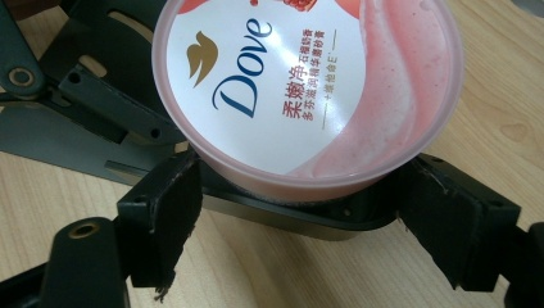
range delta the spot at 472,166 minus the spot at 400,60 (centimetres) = 8
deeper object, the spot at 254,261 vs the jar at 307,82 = spot at 254,261
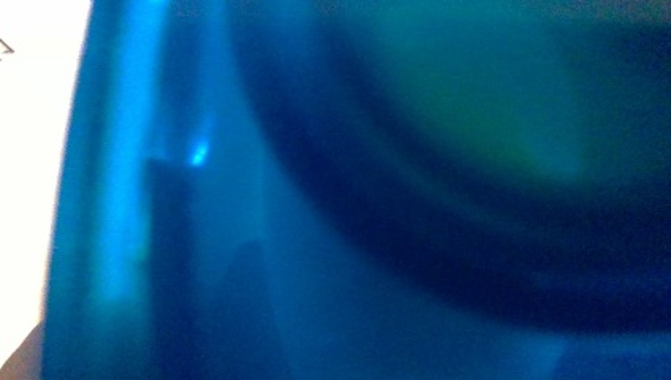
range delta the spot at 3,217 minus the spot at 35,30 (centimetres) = -5
